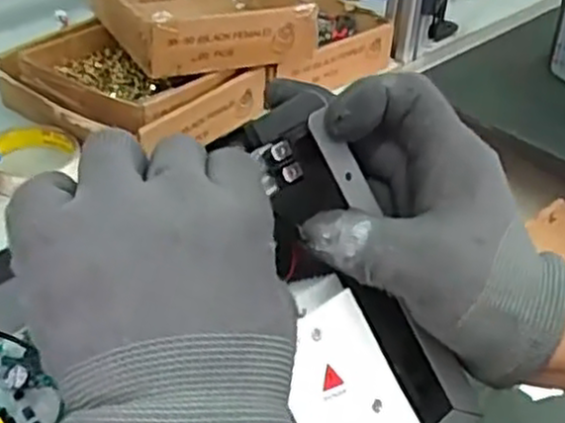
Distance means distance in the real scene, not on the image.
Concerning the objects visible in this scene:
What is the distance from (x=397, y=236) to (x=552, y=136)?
20.42 inches

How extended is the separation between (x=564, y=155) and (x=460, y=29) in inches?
11.14

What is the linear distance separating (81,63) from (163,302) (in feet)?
1.929

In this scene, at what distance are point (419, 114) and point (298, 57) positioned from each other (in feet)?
1.468

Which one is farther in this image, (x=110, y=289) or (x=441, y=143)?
(x=441, y=143)

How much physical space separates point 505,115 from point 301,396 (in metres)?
0.562

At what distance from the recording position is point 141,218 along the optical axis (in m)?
0.233

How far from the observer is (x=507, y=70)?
0.877 meters

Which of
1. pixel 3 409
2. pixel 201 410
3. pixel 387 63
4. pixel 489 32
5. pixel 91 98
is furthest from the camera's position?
pixel 489 32

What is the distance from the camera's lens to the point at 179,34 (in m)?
0.668

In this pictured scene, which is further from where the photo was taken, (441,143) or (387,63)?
(387,63)

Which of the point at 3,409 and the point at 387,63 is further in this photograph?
the point at 387,63

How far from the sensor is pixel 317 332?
1.023ft

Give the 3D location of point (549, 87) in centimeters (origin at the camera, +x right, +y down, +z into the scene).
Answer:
(29.5, -13.7, 84.2)

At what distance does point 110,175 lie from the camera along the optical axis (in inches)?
9.69

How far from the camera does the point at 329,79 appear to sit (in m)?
0.796

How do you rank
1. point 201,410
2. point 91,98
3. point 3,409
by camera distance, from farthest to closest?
point 91,98 → point 3,409 → point 201,410

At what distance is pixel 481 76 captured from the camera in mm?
858

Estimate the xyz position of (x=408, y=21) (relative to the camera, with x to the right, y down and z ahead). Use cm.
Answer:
(14.3, -21.7, 86.2)

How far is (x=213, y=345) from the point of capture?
228mm

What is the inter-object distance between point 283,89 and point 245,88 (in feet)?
1.292

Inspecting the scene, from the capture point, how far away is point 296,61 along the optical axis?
74.9 cm

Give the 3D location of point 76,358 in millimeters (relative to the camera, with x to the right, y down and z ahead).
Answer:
(-64, 46, 235)
